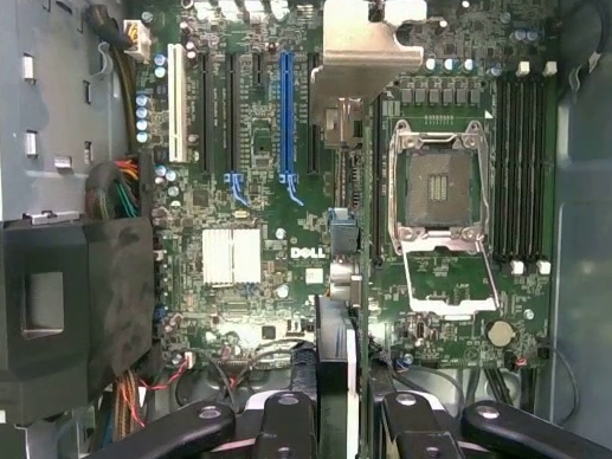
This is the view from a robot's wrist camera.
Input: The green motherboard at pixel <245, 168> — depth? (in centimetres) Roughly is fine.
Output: Roughly 36 cm
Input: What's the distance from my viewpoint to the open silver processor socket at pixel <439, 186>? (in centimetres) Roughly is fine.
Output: Roughly 35 cm
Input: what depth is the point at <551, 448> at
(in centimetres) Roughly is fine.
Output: Roughly 8 cm
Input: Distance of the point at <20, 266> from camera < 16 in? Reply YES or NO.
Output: YES
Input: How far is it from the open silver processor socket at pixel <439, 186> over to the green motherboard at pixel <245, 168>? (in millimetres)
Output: Roughly 149 mm
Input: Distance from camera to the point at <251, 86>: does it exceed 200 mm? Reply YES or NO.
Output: YES
